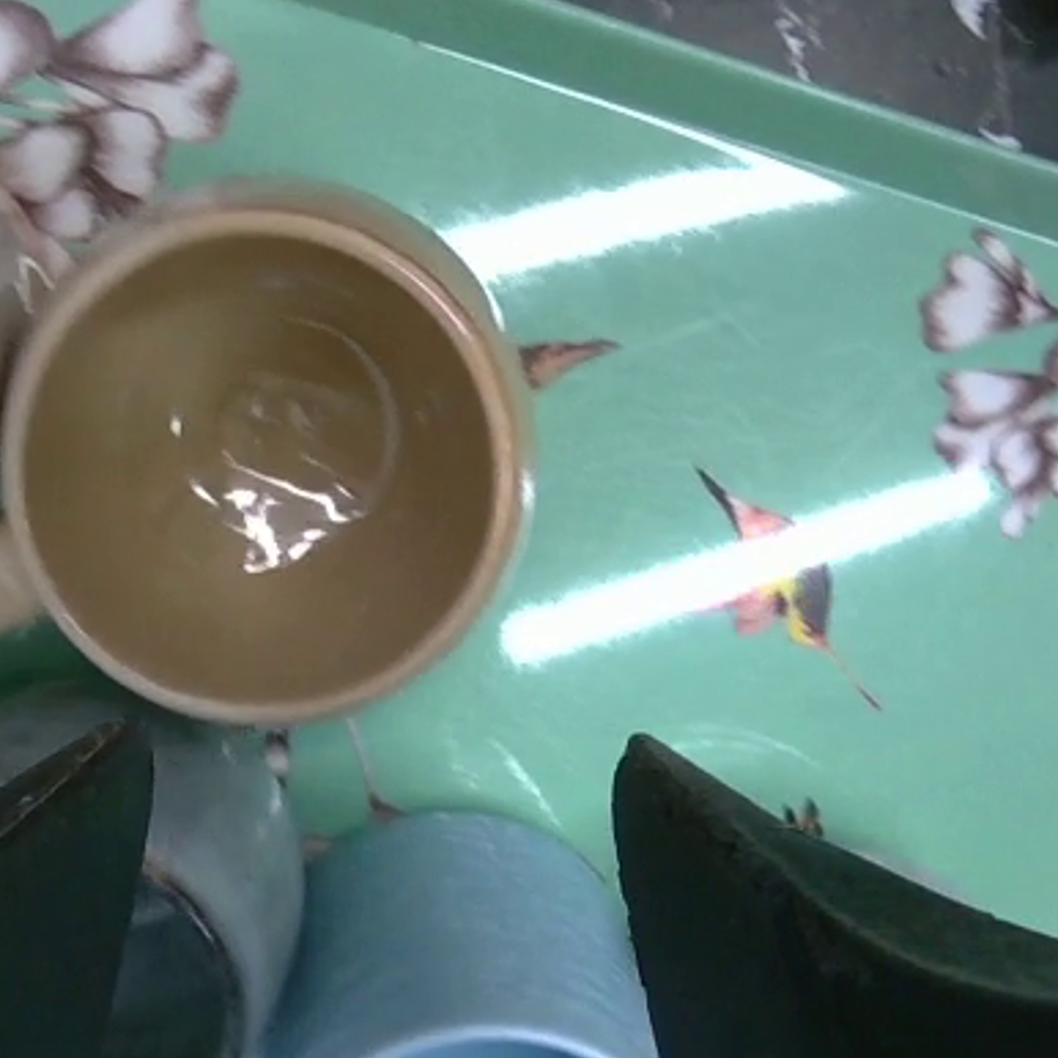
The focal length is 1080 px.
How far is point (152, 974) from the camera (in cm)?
20.0
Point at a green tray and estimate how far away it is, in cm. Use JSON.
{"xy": [716, 239], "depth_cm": 25.6}
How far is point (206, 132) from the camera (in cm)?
24.4
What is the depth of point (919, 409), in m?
0.269
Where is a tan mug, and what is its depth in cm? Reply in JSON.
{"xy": [264, 431], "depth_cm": 25.2}
